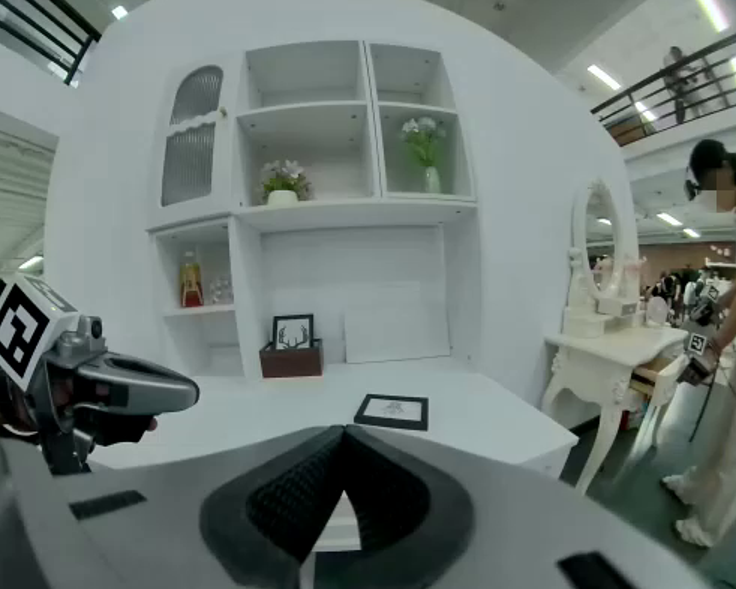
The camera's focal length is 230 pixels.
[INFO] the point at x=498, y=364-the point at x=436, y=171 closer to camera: the point at x=436, y=171
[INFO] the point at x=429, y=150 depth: 66.2 cm
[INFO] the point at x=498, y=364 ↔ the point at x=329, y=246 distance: 90.7 cm
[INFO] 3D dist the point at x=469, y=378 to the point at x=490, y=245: 57.4 cm
